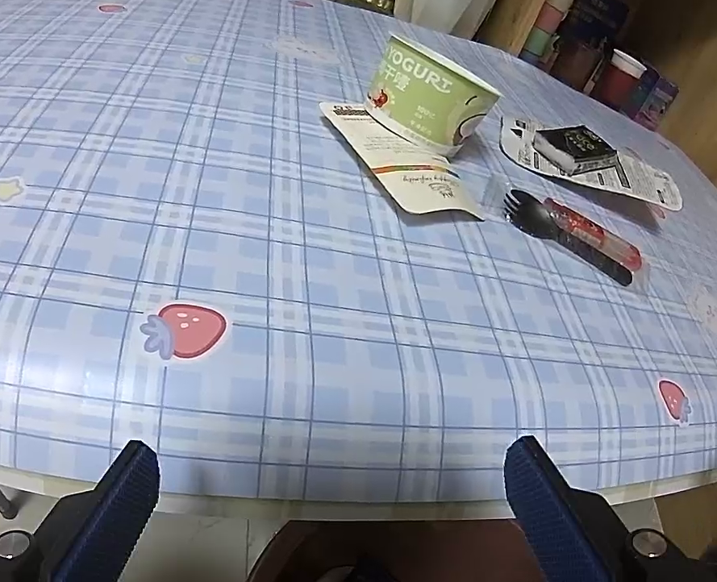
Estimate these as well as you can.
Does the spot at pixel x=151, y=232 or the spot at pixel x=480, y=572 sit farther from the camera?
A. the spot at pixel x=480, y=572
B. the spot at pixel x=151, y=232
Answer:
A
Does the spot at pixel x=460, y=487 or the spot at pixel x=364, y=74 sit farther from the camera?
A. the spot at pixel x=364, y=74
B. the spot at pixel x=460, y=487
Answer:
A
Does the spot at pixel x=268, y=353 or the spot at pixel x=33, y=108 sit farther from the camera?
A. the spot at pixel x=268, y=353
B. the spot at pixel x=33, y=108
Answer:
B
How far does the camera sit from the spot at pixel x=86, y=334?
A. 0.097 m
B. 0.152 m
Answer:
B
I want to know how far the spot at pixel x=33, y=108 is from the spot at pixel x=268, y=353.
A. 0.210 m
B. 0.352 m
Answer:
A
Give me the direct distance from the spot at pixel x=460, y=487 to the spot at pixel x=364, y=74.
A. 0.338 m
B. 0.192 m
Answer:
A
